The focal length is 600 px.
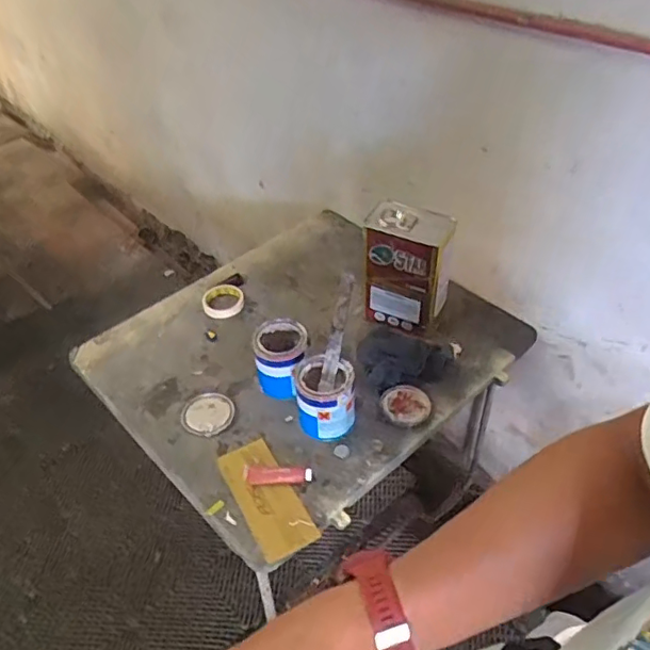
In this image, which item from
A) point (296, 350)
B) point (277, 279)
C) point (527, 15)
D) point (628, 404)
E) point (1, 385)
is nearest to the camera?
point (527, 15)

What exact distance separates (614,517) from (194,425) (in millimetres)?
866

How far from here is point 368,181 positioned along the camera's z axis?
1.51 metres

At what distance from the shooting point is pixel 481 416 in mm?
1649

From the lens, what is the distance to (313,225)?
160.9cm

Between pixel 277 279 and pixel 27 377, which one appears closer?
pixel 277 279

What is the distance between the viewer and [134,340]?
4.297 feet

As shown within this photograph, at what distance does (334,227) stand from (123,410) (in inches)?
27.83

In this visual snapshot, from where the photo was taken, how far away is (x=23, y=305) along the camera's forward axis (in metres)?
2.35

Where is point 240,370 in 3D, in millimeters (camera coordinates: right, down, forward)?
(-173, 93, 1233)

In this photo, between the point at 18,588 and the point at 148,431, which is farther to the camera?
the point at 18,588

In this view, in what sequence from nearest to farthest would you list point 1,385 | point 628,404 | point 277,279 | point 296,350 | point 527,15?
point 527,15
point 296,350
point 628,404
point 277,279
point 1,385

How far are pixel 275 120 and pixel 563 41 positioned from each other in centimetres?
83.0

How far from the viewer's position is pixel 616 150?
3.196 feet

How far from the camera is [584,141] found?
0.97 m

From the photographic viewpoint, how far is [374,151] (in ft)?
4.48

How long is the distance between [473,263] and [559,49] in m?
0.49

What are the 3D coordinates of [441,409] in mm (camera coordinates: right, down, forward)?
(223, 162, 1152)

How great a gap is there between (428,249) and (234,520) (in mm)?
590

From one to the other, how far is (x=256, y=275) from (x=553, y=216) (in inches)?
26.67

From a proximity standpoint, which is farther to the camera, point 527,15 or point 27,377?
point 27,377

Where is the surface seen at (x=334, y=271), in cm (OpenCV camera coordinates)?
(2.1, -12.4, 139.5)

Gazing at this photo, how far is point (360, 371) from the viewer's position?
120.6 cm
